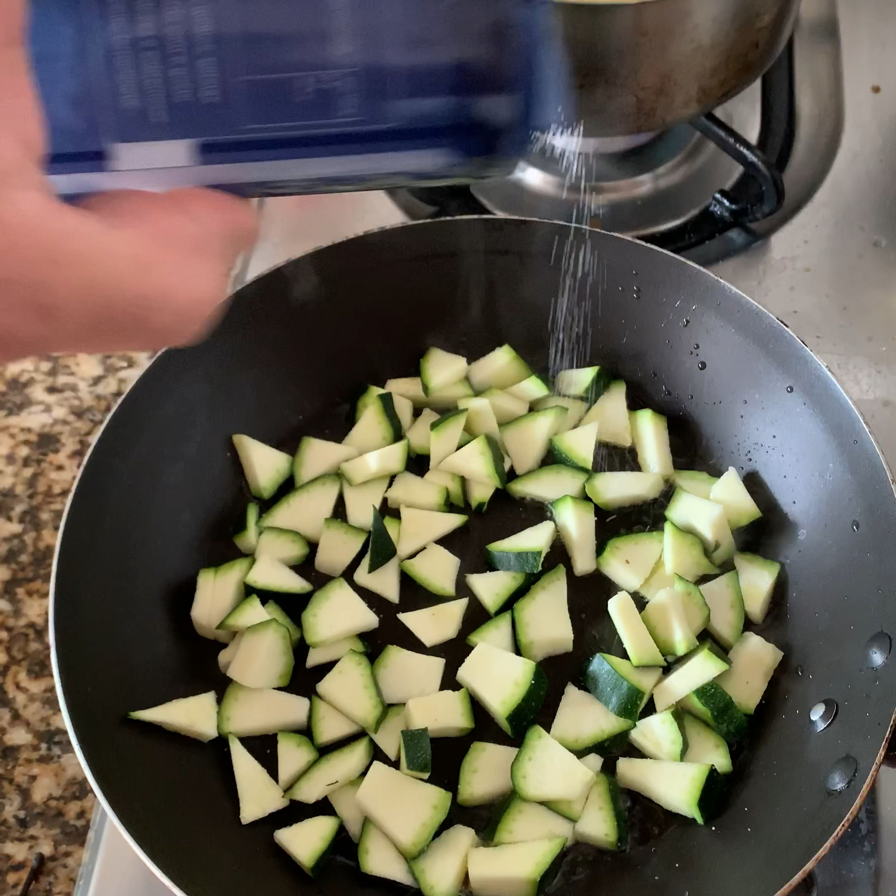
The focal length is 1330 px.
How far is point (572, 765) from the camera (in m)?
0.415
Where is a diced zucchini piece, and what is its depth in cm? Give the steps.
Location: (675, 786)
Endpoints: (616, 768), (721, 799)
Span in pixels = sqrt((721 - 616)^2 + (799 - 768)^2) = 109 px
Real span ≈ 3.4 cm
Distance = focal length * real span / span in pixels = 1330 * 3.4 / 109 = 41.5 cm
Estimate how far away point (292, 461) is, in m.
0.483
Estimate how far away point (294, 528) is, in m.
0.473
